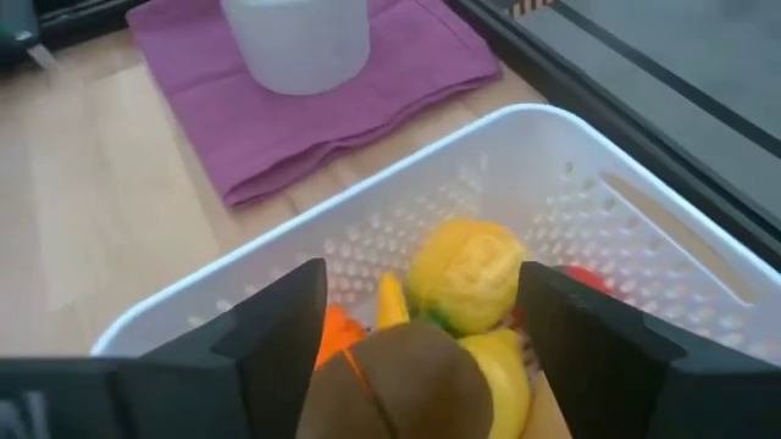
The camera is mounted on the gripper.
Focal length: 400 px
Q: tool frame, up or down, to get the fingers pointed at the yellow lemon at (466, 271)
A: down
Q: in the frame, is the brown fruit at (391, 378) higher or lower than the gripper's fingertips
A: lower
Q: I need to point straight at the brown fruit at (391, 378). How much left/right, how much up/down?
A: left 1.0 centimeters, down 2.9 centimeters
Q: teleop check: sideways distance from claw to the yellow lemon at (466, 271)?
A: right 2.2 centimeters
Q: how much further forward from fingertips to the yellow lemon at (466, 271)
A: 5.5 centimeters
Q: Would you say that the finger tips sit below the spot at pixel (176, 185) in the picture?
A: yes
